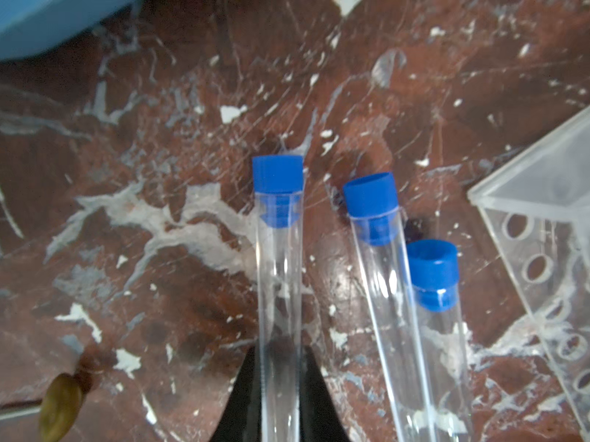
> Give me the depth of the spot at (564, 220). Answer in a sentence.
It's roughly 0.10 m from the lens.
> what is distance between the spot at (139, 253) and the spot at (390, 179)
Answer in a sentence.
It comes to 0.09 m.
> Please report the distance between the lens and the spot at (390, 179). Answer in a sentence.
The spot at (390, 179) sits about 0.08 m away.
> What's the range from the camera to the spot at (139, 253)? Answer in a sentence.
The depth is 0.08 m.
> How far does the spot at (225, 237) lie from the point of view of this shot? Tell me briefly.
About 0.09 m from the camera.
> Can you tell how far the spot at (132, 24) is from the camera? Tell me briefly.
Approximately 0.07 m.
